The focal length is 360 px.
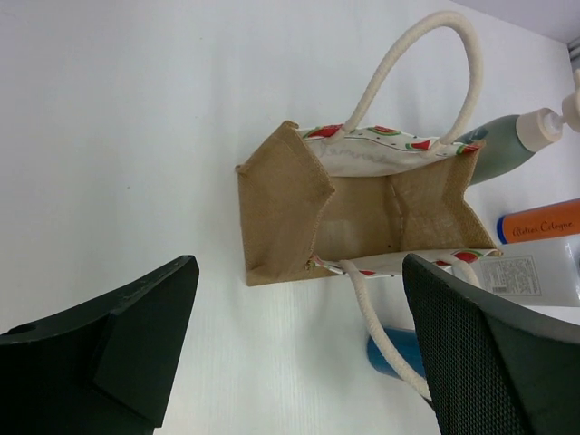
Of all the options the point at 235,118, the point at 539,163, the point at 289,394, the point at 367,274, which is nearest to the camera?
the point at 367,274

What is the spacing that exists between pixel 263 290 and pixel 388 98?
34.2 cm

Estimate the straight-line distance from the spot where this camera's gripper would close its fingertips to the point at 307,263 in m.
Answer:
0.118

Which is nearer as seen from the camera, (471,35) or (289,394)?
(471,35)

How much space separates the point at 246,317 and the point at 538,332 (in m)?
0.344

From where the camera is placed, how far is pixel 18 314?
312 millimetres

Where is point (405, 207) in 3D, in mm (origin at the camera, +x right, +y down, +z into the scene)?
(139, -14, 444)

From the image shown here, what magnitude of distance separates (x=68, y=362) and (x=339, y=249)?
1.279ft

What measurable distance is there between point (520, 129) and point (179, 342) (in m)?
0.434

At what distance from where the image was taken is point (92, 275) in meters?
0.340

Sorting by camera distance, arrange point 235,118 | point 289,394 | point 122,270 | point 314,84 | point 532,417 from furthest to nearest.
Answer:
point 314,84, point 235,118, point 289,394, point 122,270, point 532,417

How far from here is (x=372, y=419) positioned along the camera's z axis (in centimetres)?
42.1

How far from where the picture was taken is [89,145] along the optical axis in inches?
14.26

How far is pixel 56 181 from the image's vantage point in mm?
345

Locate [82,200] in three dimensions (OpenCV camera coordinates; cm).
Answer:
(-21.2, -1.7, 35.0)

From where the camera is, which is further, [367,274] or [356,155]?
[356,155]

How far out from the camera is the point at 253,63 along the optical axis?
0.455 meters

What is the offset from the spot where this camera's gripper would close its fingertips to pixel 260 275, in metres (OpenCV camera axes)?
(-0.036, 0.040, 0.217)

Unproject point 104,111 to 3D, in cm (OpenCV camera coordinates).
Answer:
(-20.3, -11.3, 37.5)

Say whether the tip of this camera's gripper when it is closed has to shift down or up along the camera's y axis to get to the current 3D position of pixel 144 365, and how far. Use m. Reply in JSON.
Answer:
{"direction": "down", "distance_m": 0.023}

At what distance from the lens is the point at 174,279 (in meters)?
0.123

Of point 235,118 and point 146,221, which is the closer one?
point 146,221

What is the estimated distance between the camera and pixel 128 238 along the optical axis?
0.358 meters

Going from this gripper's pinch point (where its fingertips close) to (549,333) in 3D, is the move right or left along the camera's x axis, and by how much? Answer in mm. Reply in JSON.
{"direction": "right", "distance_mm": 49}

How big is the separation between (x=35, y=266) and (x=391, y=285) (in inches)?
15.67

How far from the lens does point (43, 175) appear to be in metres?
0.341
